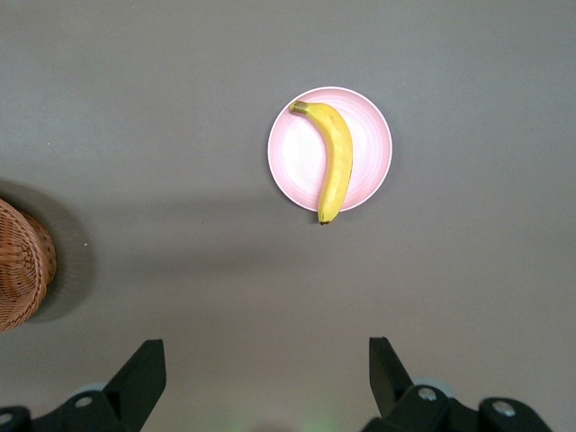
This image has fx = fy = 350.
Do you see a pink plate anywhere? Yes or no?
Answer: Yes
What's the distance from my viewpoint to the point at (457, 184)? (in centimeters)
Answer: Estimated at 58.5 cm.
